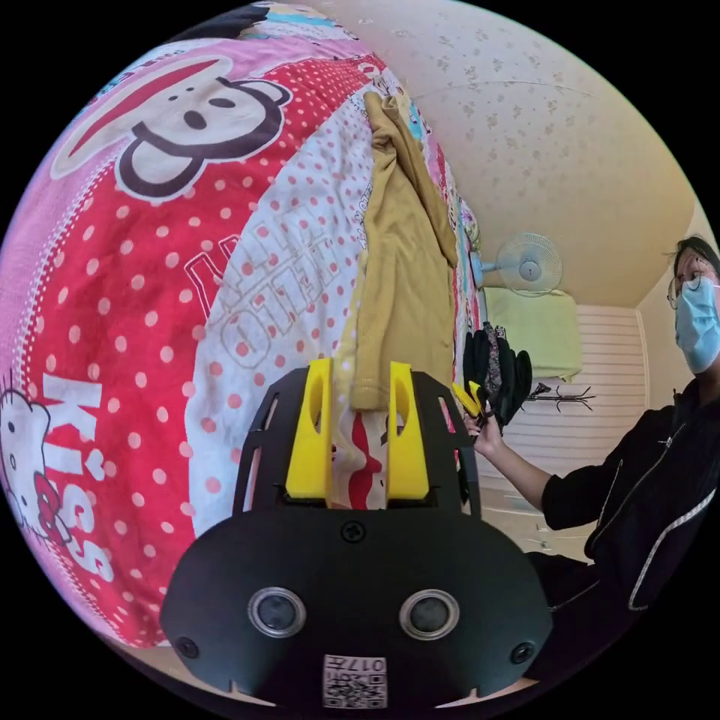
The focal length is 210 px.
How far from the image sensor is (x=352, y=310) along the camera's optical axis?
0.212m

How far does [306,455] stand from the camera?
7.2cm

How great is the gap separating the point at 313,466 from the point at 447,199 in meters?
1.060

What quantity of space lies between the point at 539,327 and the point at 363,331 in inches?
88.95

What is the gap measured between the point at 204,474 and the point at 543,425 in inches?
107.42

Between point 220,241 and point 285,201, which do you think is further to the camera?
point 285,201

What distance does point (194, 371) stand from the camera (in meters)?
0.095

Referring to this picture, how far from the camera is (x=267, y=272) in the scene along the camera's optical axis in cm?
12.8

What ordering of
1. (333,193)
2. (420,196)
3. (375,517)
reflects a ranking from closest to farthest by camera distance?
(375,517) < (333,193) < (420,196)

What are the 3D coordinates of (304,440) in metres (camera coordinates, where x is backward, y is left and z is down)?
(-0.077, 0.023, 0.028)

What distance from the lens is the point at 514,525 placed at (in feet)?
3.850

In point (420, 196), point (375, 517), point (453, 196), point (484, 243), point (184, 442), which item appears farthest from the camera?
point (484, 243)

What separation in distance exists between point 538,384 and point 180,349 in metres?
2.315

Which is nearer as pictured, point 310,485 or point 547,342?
point 310,485

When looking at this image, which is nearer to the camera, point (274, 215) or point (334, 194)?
point (274, 215)

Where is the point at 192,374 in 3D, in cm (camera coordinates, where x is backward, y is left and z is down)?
(-9.4, 9.4, 0.3)

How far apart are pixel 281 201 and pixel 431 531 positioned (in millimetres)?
212

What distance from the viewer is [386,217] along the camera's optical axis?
0.243 metres

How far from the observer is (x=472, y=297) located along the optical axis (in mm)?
1003

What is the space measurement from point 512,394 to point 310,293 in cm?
96.1

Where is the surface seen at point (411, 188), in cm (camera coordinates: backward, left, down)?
(-28.9, -8.5, -31.8)

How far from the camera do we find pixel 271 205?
123mm

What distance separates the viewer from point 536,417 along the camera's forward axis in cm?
182.1
